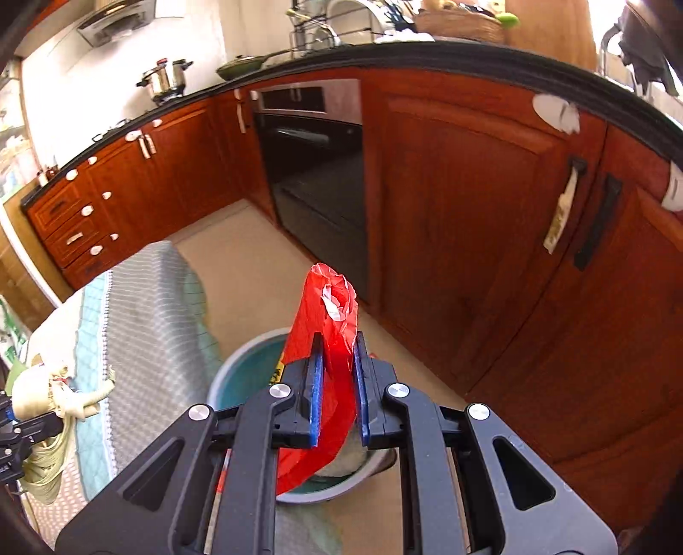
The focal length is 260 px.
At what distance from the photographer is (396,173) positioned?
1.337 feet

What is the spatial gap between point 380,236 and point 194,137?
46.37 inches

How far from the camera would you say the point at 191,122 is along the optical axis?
1.018 meters

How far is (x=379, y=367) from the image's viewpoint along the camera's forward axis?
9.0cm

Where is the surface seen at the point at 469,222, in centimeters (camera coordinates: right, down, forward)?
(18.7, -7.5, 33.5)

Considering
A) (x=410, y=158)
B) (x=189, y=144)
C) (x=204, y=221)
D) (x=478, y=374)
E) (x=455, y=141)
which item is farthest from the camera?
(x=204, y=221)

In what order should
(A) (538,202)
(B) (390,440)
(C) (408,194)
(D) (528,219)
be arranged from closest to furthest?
1. (B) (390,440)
2. (A) (538,202)
3. (D) (528,219)
4. (C) (408,194)

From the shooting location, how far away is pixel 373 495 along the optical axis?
0.478 m

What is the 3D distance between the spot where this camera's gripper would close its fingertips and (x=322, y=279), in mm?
35

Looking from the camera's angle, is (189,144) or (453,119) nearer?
(453,119)

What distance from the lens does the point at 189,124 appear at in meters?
1.018

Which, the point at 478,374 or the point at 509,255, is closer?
the point at 509,255

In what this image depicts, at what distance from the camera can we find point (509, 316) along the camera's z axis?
1.117 feet

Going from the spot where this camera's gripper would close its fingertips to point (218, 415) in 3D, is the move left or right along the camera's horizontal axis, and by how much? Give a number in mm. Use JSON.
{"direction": "left", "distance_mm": 39}

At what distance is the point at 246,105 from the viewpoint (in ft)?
2.488

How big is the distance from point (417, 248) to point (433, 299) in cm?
10.9

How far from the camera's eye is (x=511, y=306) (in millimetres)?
331

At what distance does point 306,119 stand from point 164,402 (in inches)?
23.85

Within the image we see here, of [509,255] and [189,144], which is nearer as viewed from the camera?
[509,255]

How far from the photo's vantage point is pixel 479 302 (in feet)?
1.271

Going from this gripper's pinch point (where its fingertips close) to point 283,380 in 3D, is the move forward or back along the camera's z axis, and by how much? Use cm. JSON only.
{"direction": "back", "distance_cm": 4.5}

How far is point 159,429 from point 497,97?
514 millimetres

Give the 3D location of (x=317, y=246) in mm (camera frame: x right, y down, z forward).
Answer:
(-69, -98, 901)

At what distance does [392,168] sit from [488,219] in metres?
0.185

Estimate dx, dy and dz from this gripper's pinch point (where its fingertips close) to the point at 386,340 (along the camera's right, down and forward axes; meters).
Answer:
(0.151, 0.168, 0.661)

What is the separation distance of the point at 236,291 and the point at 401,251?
76.1 centimetres

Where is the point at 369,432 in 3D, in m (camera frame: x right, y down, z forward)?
(0.009, 0.043, 0.062)
